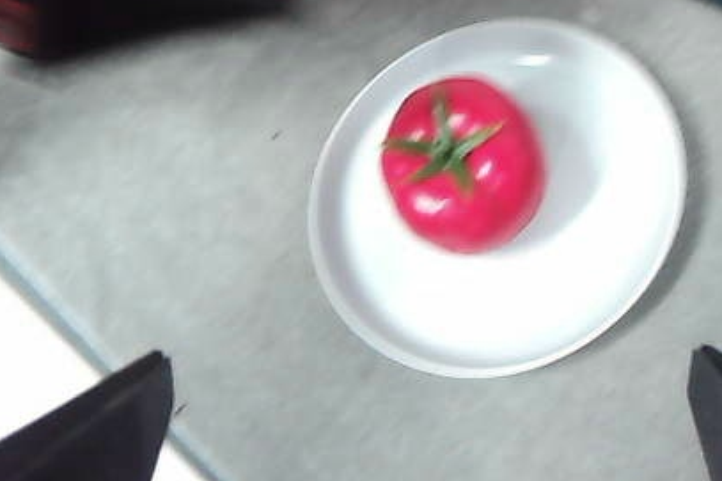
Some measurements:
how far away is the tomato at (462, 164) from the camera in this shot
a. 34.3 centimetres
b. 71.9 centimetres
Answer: a. 34.3 centimetres
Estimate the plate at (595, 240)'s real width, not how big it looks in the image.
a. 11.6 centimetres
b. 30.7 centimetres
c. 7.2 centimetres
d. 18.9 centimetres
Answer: d. 18.9 centimetres
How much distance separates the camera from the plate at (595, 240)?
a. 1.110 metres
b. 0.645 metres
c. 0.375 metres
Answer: c. 0.375 metres
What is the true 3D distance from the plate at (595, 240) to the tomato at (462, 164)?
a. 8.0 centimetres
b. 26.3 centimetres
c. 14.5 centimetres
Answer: a. 8.0 centimetres
